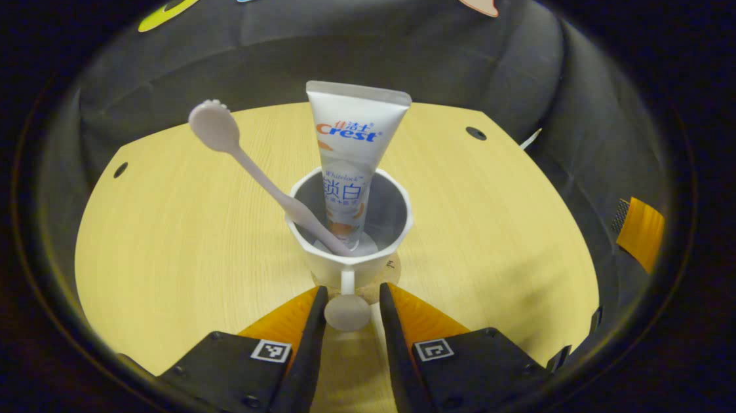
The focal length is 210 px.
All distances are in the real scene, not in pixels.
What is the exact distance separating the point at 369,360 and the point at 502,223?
0.933ft

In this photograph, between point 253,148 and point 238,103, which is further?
point 238,103

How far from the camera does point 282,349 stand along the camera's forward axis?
0.060m

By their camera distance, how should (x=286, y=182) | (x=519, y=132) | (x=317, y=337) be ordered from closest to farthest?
1. (x=317, y=337)
2. (x=286, y=182)
3. (x=519, y=132)

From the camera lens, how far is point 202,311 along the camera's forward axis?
15.2 cm

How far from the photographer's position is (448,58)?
402 mm

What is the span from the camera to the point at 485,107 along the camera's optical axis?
1.824 ft

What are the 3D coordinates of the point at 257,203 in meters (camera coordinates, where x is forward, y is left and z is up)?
(0.251, 0.147, 0.003)

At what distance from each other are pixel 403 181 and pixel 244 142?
0.979 feet

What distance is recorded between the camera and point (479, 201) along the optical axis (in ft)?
1.003

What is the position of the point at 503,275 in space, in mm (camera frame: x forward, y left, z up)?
(230, -188, -108)

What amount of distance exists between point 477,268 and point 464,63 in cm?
59.2

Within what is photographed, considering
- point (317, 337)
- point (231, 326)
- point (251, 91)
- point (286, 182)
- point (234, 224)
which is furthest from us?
point (251, 91)

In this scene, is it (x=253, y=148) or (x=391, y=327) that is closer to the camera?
(x=391, y=327)

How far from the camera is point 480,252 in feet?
0.818

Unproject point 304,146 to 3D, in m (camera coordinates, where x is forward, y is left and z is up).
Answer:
(0.332, 0.107, 0.116)

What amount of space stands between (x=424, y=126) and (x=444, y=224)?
0.275m

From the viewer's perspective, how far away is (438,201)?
29.3 cm

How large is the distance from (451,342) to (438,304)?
0.509 ft

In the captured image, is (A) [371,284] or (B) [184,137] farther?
(B) [184,137]

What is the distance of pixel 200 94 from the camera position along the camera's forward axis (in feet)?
1.171

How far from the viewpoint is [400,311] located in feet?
0.352

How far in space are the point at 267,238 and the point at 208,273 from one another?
0.093 m
